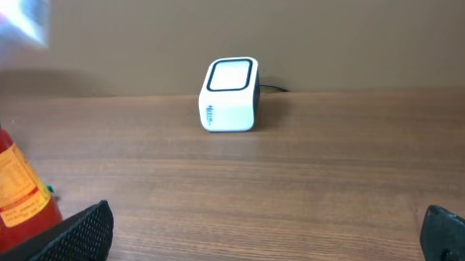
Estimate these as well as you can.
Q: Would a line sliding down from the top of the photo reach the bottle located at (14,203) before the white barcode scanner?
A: No
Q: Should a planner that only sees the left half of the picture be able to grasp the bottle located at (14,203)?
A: Yes
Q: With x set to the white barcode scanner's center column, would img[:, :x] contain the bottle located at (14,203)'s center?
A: Yes
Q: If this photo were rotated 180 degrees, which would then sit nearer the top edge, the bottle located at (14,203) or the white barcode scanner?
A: The bottle
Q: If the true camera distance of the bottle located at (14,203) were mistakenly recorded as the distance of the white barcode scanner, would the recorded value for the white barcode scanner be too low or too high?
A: Too low
